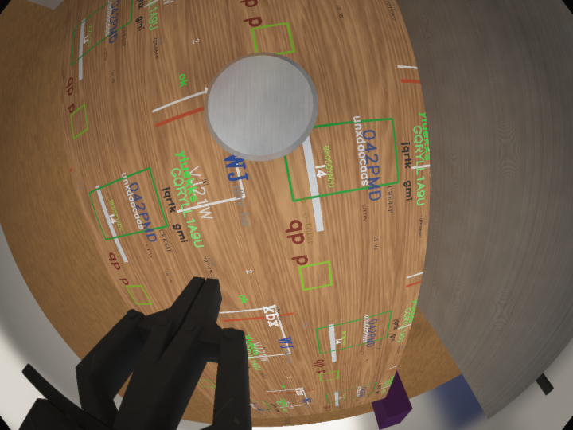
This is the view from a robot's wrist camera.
(1) At what distance from the camera does the spot at (383, 380) appear in inches? Roughly is fine.
Solution: 17
(2) From the camera, how far is the spot at (310, 169) in inches? Roughly is fine.
Solution: 10
(3) Can you tell me whether the spot at (175, 255) or the can at (261, 107) is closer to the camera?
Solution: can at (261, 107)
(4) Please tell me the depth of the spot at (322, 367) as seen from the camera. In inches, please. Roughly is fine.
Solution: 15
(5) the depth at the spot at (244, 46) in inches? Roughly is fine.
Solution: 8
(6) Estimate, in the real 3D scene, the distance from the spot at (327, 303) to the can at (261, 107). In inches, please. Roughly is fine.
Solution: 11
(7) Give the depth of the spot at (327, 303) relative to the camera. In inches, please. Roughly is fine.
Solution: 12
